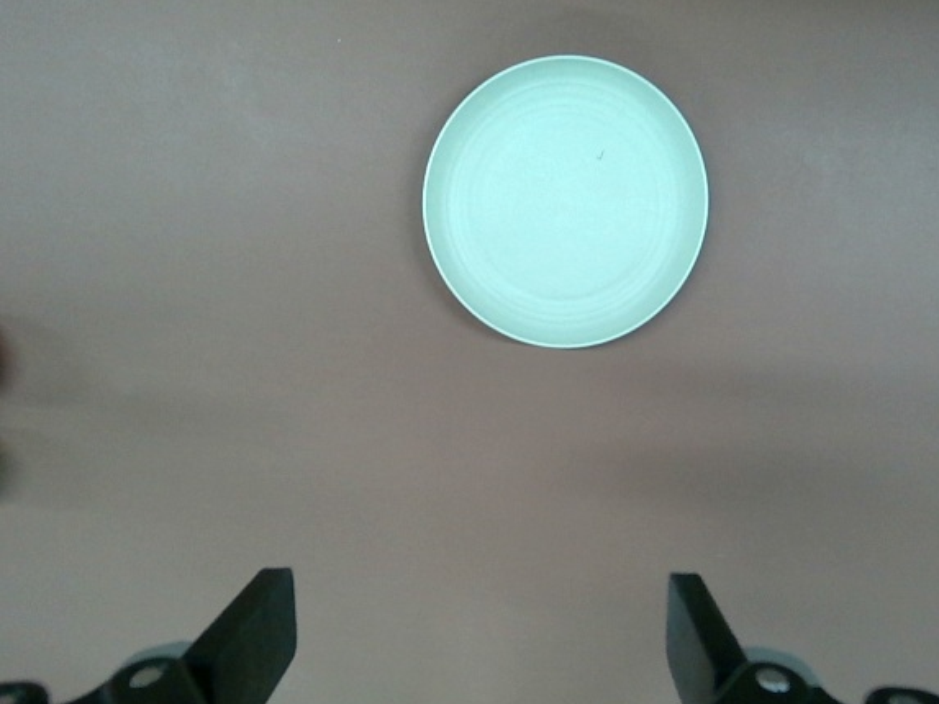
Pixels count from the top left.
Projected onto the approach axis, the distance from the fingertips to the green plate @ x=567, y=200 comes to 37.3 centimetres.
Lining the jaws up with the green plate @ x=567, y=200 requires a translation of 4.6 centimetres right and 14.5 centimetres up.
